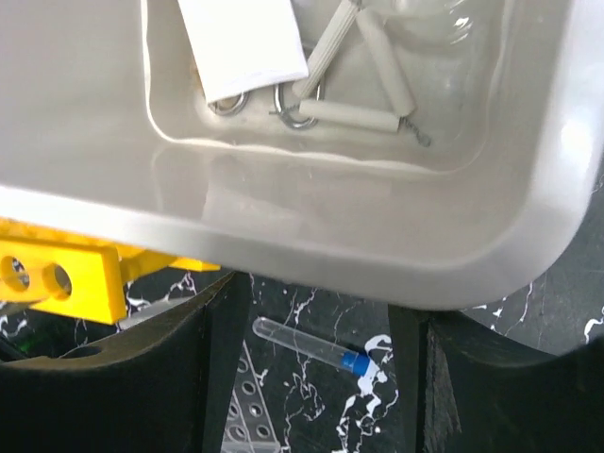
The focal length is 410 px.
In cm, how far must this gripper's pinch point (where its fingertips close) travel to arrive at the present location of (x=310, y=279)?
4.8

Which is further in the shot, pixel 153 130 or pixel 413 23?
pixel 153 130

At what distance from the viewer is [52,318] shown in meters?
0.388

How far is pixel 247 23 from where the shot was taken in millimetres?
210

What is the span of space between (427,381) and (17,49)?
19.4cm

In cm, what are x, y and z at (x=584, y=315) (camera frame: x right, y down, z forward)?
(15.4, 4.9, 20.8)

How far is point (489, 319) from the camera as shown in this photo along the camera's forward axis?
23.0 cm

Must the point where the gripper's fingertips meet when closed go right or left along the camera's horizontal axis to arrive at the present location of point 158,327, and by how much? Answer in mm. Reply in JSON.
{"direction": "left", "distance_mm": 37}

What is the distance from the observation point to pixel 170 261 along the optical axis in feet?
0.879

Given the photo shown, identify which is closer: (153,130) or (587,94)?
(587,94)

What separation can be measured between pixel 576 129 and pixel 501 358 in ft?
0.146

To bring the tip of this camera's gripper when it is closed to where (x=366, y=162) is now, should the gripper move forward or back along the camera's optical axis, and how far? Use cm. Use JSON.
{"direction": "forward", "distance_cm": 7.0}

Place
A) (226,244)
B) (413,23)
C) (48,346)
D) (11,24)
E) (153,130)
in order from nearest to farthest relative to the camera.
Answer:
(226,244) → (11,24) → (413,23) → (153,130) → (48,346)

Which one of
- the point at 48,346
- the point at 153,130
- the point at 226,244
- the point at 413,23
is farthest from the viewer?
the point at 48,346

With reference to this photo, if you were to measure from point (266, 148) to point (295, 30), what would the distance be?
0.067 m

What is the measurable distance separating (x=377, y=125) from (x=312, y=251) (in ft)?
0.470

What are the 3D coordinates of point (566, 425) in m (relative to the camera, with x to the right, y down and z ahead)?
(0.026, 0.020, 0.038)

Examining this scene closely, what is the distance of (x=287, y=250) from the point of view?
102mm

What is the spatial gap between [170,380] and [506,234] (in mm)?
73

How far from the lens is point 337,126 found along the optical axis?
0.236 m

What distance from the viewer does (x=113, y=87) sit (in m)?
0.213

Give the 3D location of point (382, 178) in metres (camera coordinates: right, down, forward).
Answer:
(0.038, -0.022, 0.191)

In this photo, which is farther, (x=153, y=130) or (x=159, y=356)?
(x=153, y=130)

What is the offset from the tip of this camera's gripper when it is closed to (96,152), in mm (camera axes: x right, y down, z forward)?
(-96, -52, 40)

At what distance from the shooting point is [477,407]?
5.3 centimetres

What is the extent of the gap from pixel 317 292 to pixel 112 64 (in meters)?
0.172

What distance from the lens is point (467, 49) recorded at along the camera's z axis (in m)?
0.196
